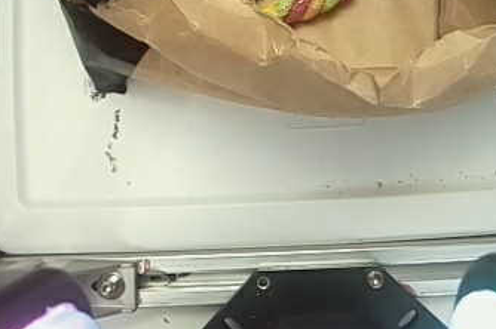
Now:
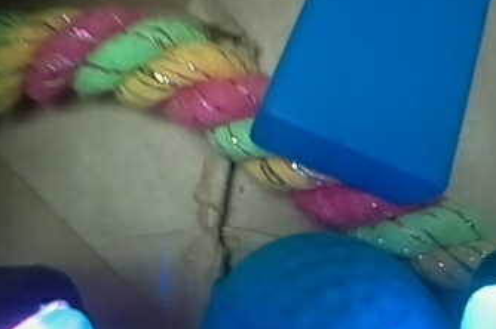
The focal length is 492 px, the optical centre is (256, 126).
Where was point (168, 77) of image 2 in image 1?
out of view
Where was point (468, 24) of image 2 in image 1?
out of view
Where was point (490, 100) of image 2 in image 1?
out of view
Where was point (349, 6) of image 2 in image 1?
out of view
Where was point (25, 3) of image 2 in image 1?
out of view
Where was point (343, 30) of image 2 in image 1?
out of view
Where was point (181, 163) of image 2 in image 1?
out of view
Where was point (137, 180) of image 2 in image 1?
out of view
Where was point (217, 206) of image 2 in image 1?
out of view
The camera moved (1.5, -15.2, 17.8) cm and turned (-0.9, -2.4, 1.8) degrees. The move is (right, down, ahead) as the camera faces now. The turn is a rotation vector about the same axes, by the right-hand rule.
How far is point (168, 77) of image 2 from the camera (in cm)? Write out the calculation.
Same point in image 1: out of view, so can't triangulate
Estimated depth ≈ 8.8 cm
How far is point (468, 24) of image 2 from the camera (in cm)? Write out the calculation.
Same point in image 1: out of view, so can't triangulate
Estimated depth ≈ 7.9 cm
